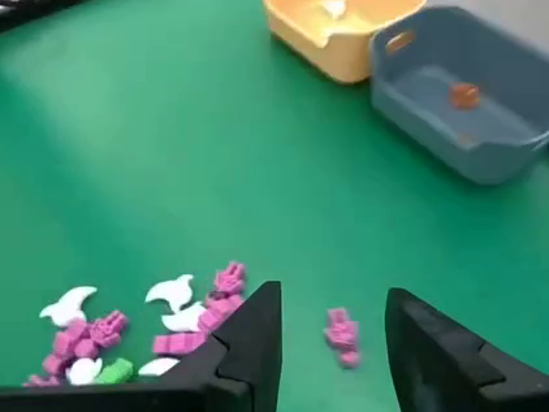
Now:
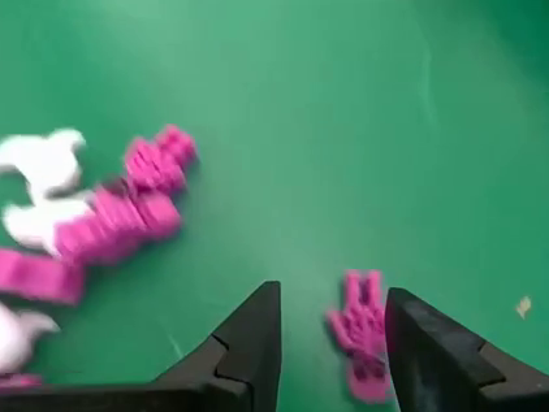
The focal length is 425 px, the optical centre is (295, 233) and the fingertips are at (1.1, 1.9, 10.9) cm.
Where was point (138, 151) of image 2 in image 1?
[220, 277]
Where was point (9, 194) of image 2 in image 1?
[161, 311]
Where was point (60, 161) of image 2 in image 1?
[183, 290]
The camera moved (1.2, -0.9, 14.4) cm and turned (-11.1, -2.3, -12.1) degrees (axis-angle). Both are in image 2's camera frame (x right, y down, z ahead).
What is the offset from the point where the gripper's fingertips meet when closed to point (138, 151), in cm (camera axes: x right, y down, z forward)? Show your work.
Match in image 1: (220, 277)
Lens distortion: small
Without the rotation = (220, 277) rotated by (11.1, 2.3, 12.1) degrees = (238, 180)
Parallax in x = 238 - 138 = 100 px
Pixels from centre = 238 - 295 = -57 px
Depth = (focal length · move right - pixels from centre · move ahead) / parallax = (425 · 1.2 - (-57) · 14.4) / 100 = (510 - (-820.8)) / 100 = 1330.8 / 100 = 13.3 cm
Right of the camera = (x - centre x) · depth / focal length = (138 - 295) · 13.3 / 425 = -4.9 cm
Down from the camera = (y - centre y) · depth / focal length = (151 - 233) · 13.3 / 425 = -2.6 cm
Offset = (right, down, depth) - fingertips = (-4.9, -2.6, 13.3) - (1.1, 1.9, 10.9) = (-6.0, -4.5, 2.4) cm
Between the fingers? no
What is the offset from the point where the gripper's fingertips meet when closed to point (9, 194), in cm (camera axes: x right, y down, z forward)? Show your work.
Match in image 1: (161, 311)
Lens distortion: small
Without the rotation = (161, 311) rotated by (11.1, 2.3, 12.1) degrees = (176, 201)
Parallax in x = 176 - 9 = 167 px
Pixels from centre = 176 - 295 = -119 px
Depth = (focal length · move right - pixels from centre · move ahead) / parallax = (425 · 1.2 - (-119) · 14.4) / 167 = (510 - (-1713.6)) / 167 = 2223.6 / 167 = 13.3 cm
Right of the camera ≈ -9.1 cm
Down from the camera ≈ -1.2 cm
Offset = (right, down, depth) - fingertips = (-9.1, -1.2, 13.3) - (1.1, 1.9, 10.9) = (-10.2, -3.1, 2.4) cm
Between the fingers? no
